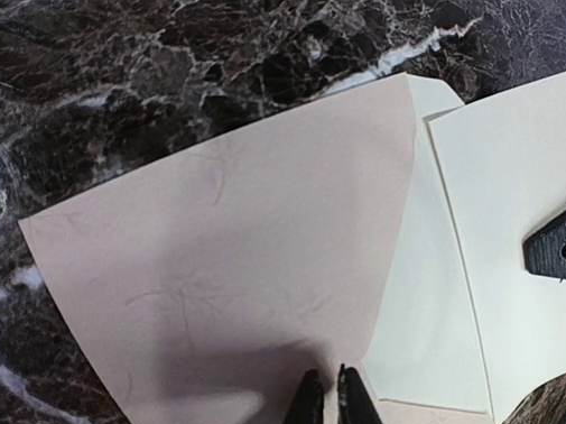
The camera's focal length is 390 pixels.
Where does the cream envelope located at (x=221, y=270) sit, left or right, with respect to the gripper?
left

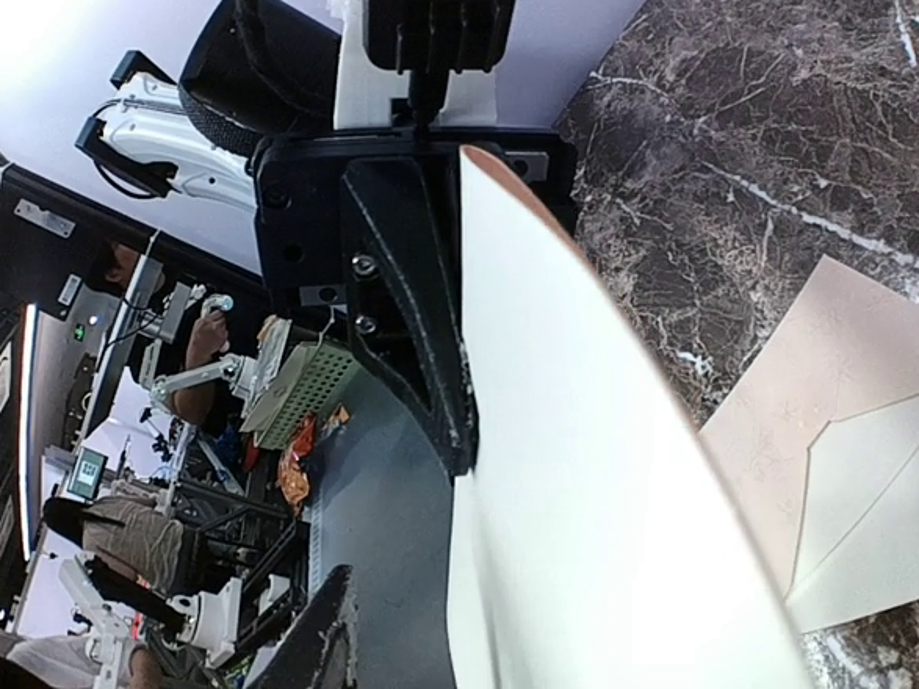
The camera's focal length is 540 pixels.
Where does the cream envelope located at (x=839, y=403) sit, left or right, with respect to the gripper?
right

